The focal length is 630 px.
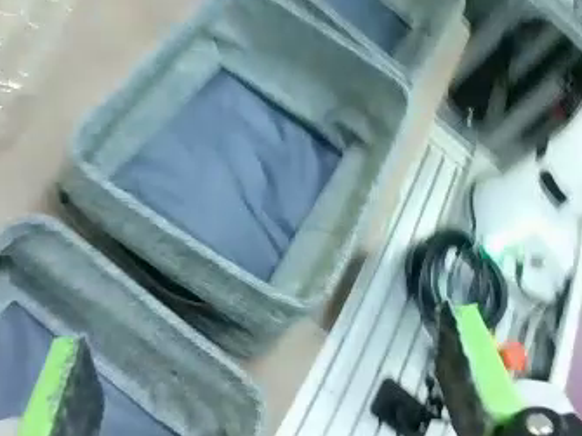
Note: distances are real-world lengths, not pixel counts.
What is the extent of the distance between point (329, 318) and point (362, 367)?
0.634 ft

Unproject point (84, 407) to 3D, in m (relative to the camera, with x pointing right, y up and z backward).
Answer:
(-0.043, -0.041, -0.125)

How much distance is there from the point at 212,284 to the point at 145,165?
149mm

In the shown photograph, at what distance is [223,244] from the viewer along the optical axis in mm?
539

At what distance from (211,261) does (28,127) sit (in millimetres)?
215

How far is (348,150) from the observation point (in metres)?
0.669

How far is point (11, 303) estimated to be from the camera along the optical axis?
0.429m

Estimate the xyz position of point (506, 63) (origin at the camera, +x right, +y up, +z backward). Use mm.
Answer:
(868, 601, -2364)

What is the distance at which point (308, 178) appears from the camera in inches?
24.73

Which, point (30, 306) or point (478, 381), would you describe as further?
point (30, 306)

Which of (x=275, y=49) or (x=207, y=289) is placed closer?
(x=207, y=289)

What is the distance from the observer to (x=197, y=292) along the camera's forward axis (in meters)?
0.458

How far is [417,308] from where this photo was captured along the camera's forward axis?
0.827m

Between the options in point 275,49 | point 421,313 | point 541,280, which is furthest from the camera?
point 541,280

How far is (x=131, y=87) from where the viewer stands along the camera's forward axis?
1.597 feet

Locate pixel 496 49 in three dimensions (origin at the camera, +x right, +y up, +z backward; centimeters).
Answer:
(82.9, 65.8, -236.8)

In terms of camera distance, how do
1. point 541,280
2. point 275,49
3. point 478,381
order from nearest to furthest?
point 478,381 → point 275,49 → point 541,280

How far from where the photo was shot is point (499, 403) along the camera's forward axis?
0.342 ft

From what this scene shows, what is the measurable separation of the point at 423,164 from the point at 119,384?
65.4 centimetres

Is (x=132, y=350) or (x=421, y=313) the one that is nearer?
(x=132, y=350)

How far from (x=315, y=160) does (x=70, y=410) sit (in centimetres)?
54.2

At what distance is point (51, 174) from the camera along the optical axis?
0.497m

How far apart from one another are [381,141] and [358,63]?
8.4 cm
